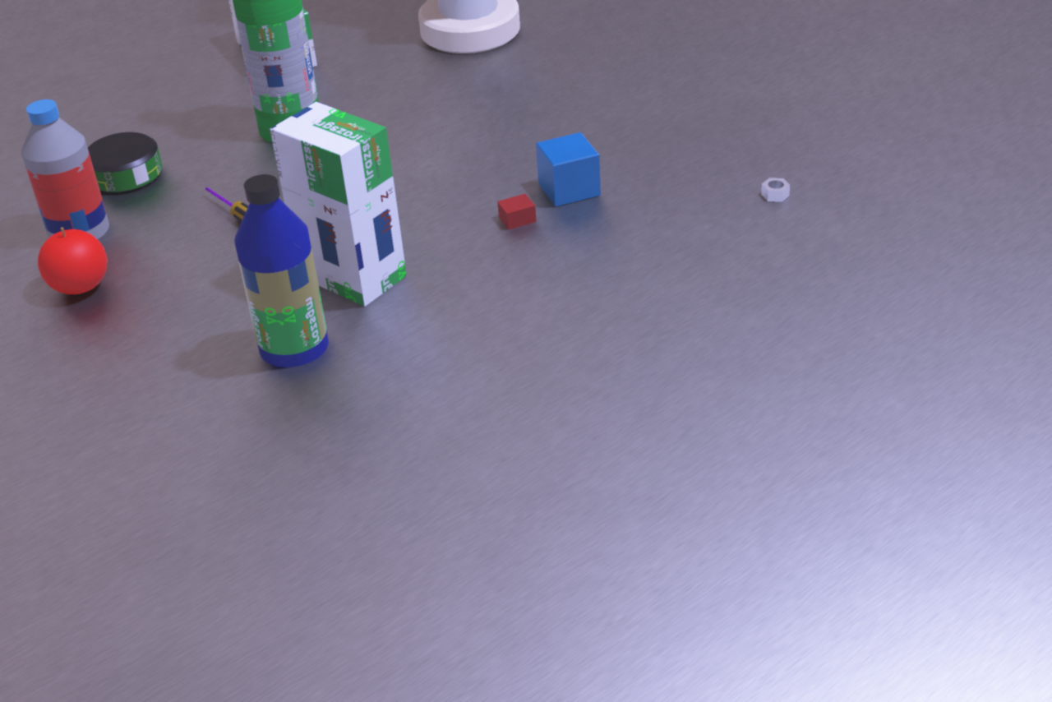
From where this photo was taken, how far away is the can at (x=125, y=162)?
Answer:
About 160 cm from the camera.
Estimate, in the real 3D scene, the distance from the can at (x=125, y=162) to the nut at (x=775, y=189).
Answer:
approx 72 cm
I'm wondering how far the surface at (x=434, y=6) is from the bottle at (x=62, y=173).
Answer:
Around 59 cm.
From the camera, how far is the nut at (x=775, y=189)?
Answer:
It's 151 cm away.
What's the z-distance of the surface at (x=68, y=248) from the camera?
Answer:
143 cm, roughly.
